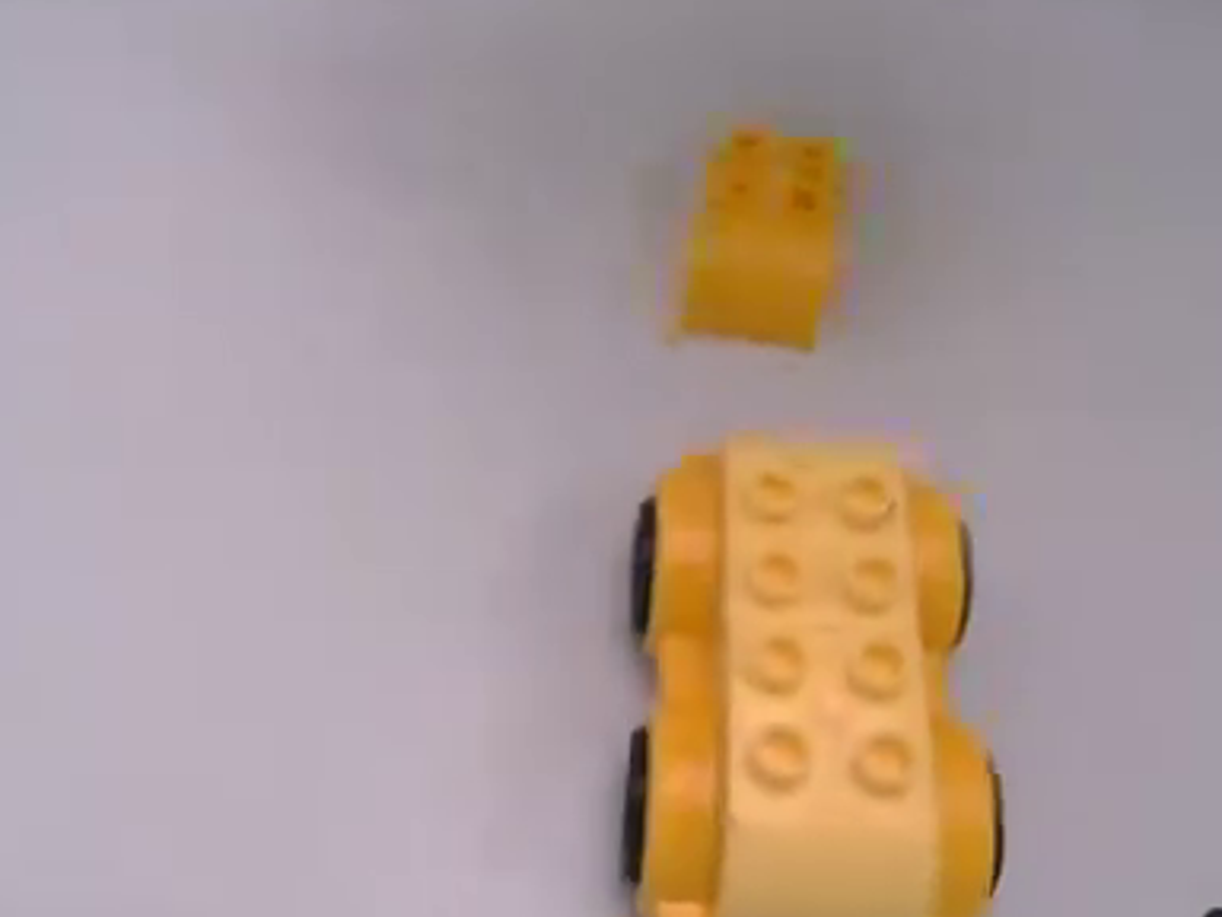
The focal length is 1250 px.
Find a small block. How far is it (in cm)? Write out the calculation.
Position in the image: (768, 243)
Endpoints: (750, 343), (780, 135)
Span in the image = √((780 − 750)² + (343 − 135)²) = 210 px
Actual span ≈ 5.0 cm
Depth = focal length × actual span ÷ span in the image = 1250 × 5.0 ÷ 210 = 29.8 cm
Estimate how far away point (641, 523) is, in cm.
23.8
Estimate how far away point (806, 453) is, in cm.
22.4
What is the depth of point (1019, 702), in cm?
24.0
